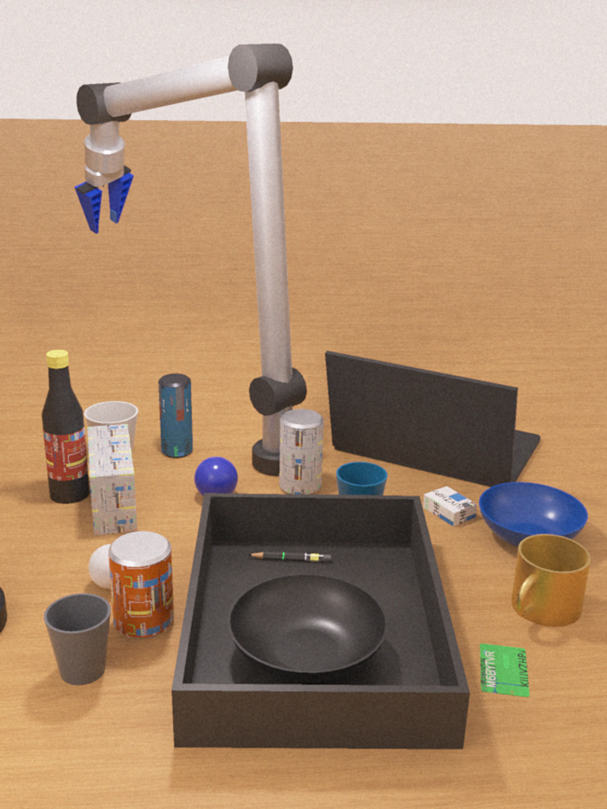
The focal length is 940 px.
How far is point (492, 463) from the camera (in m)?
1.464
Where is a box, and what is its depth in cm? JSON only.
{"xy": [111, 479], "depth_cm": 130.9}
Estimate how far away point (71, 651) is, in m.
1.025
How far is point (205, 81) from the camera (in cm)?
136.3
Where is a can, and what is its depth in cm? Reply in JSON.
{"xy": [175, 415], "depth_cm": 152.6}
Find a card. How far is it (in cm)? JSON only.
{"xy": [503, 670], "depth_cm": 109.2}
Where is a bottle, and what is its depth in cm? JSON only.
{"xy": [64, 434], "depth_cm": 137.1}
